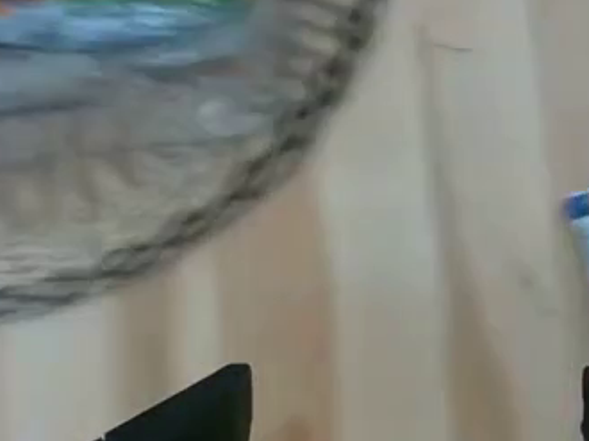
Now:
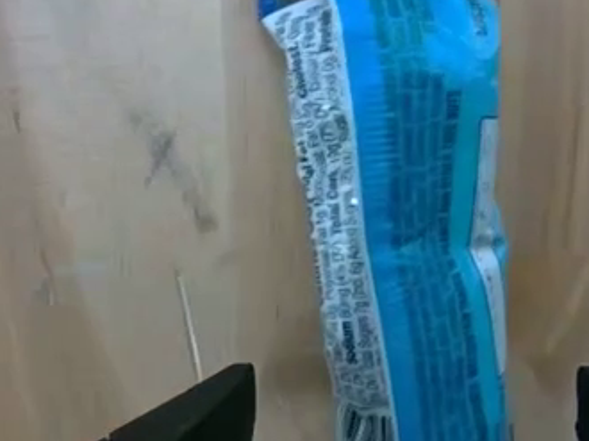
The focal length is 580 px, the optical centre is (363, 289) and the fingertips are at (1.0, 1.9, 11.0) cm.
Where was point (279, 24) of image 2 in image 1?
[582, 223]
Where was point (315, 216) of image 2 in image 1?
out of view
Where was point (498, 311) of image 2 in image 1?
out of view
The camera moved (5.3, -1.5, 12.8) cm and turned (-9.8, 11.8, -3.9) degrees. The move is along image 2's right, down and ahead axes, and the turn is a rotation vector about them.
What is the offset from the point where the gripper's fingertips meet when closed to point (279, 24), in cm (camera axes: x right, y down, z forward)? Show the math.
Match in image 1: (582, 223)
Lens distortion: small
Corrected for the turn = (582, 223) rotated by (9.8, -11.8, 3.9) degrees = (465, 137)
Disparity in x = 465 - 279 = 186 px
Pixels from centre = 465 - 363 = 102 px
Depth = (focal length · move right - pixels from centre · move ahead) / disparity = (580 · 5.3 - 102 · 12.8) / 186 = (3074 - 1305.6) / 186 = 1768.4 / 186 = 9.5 cm
Right of the camera = (x - centre x) · depth / focal length = (279 - 363) · 9.5 / 580 = -1.4 cm
Down from the camera = (y - centre y) · depth / focal length = (24 - 289) · 9.5 / 580 = -4.3 cm
Offset = (right, down, depth) - fingertips = (-1.4, -4.3, 9.5) - (1.0, 1.9, 11.0) = (-2.4, -6.2, -1.5) cm
Between the fingers? no
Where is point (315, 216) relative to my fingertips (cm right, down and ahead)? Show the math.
Match in image 1: out of view, so can't triangulate
Depth by eye ≈ 9.2 cm
Right of the camera = (x - centre x) · depth / focal length = (315 - 363) · 9.2 / 580 = -0.8 cm
Down from the camera = (y - centre y) · depth / focal length = (216 - 289) · 9.2 / 580 = -1.2 cm
Offset = (right, down, depth) - fingertips = (-0.8, -1.2, 9.2) - (1.0, 1.9, 11.0) = (-1.8, -3.1, -1.8) cm
Between the fingers? no
